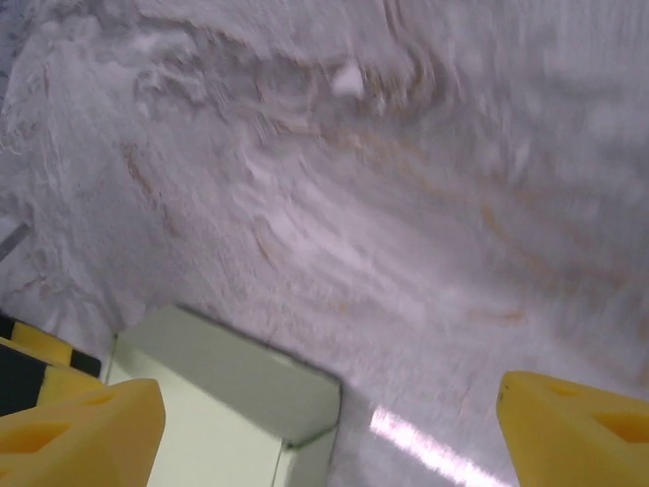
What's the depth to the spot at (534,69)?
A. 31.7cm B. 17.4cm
B. 17.4cm
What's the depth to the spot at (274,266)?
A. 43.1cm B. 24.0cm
B. 24.0cm
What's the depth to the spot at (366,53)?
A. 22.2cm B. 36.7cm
A. 22.2cm
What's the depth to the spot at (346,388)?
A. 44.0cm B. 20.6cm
B. 20.6cm
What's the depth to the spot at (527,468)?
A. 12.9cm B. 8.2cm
B. 8.2cm
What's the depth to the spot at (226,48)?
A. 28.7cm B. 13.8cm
A. 28.7cm
